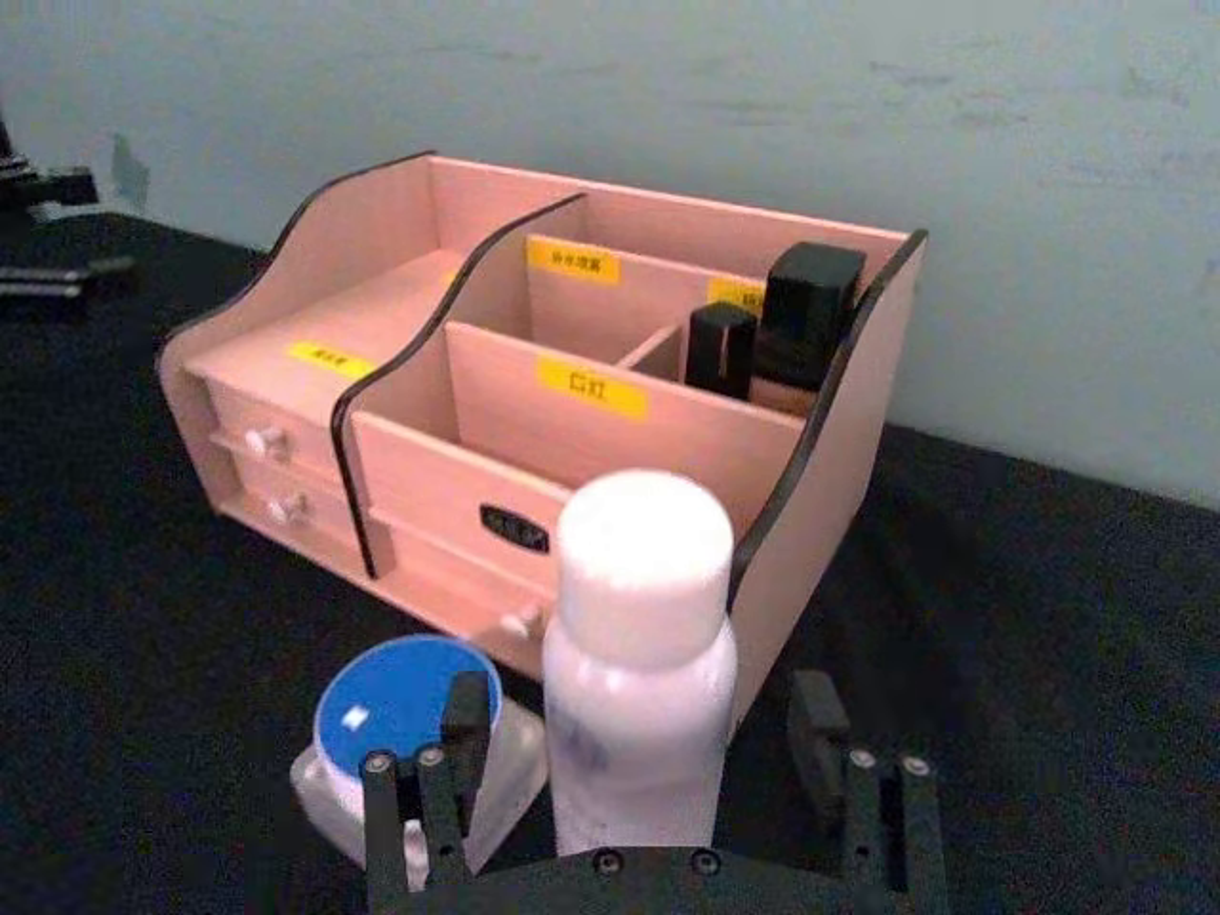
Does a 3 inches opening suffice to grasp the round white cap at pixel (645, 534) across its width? Yes.
